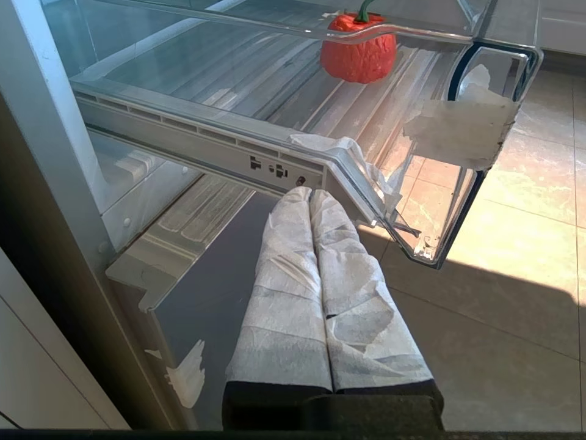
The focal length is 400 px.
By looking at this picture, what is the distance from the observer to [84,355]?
0.423 meters

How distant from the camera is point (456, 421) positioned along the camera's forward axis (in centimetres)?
99.8

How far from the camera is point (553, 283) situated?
132.7cm

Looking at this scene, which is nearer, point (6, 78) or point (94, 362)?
point (6, 78)

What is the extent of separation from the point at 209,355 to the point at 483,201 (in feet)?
4.702

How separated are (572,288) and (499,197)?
0.433m

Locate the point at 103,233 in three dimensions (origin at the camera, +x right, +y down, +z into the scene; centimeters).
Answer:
(-14.9, 1.0, 30.3)

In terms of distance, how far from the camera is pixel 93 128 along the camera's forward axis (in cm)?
30.8

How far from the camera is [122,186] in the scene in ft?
1.018

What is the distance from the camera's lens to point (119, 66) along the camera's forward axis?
33.4 cm

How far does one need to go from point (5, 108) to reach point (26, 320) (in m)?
0.164

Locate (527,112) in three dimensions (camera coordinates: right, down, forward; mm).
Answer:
(1180, -542, 2068)

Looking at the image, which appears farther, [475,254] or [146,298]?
[475,254]

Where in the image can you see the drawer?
(457, 201)

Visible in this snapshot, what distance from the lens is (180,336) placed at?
1.102ft

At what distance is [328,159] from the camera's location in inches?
9.06

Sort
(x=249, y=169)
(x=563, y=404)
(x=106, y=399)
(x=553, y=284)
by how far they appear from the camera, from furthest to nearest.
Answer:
(x=553, y=284) → (x=563, y=404) → (x=106, y=399) → (x=249, y=169)

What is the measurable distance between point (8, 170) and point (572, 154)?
2.162 m
